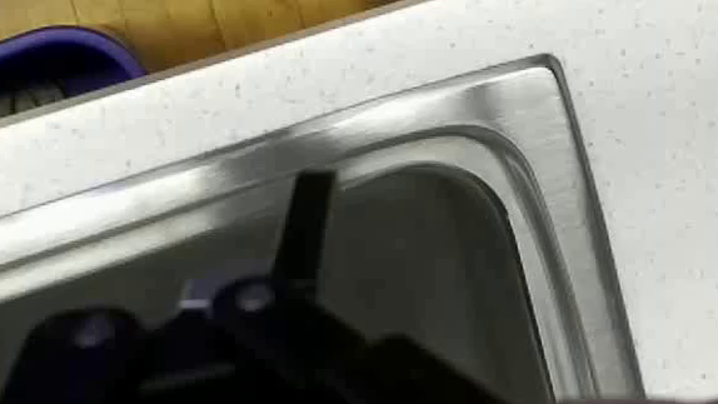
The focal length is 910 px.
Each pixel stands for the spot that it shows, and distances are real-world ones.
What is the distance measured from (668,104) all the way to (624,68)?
0.111 feet

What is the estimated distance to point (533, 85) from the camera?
1.527 feet

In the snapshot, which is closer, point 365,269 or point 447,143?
point 447,143

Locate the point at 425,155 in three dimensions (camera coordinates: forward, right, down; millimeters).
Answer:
(470, 35, -24)

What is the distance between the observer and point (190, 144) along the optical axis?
44.4 cm

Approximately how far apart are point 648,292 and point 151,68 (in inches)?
35.67

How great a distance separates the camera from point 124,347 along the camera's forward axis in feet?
0.36

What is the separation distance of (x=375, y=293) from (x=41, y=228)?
24.4 cm

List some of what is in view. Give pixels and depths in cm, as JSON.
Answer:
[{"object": "basin", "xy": [437, 273], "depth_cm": 61.3}]

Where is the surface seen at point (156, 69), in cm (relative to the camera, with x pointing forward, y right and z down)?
(126.5, -27.8, -18.4)

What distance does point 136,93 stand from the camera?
0.43 m

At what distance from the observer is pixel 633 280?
0.51 m

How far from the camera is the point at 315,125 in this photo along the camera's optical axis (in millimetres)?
452

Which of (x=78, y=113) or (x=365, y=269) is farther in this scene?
(x=365, y=269)

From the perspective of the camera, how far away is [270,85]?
44.4 centimetres

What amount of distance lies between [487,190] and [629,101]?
0.09 m

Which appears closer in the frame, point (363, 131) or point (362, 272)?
point (363, 131)

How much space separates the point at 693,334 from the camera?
52.6cm
